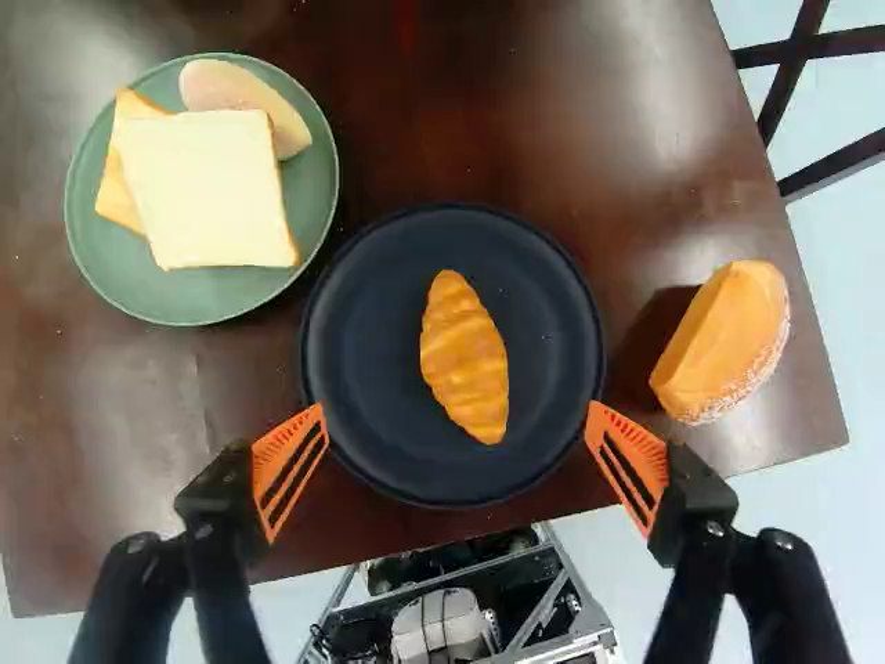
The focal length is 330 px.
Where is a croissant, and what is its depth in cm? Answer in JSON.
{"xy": [465, 356], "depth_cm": 24.6}
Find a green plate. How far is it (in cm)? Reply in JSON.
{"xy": [194, 302], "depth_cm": 29.3}
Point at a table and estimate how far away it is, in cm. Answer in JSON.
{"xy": [607, 125], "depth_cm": 30.8}
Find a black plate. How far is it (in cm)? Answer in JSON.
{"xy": [374, 443], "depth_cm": 28.0}
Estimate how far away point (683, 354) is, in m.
0.248
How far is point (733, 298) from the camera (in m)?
0.244
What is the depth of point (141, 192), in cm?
24.5
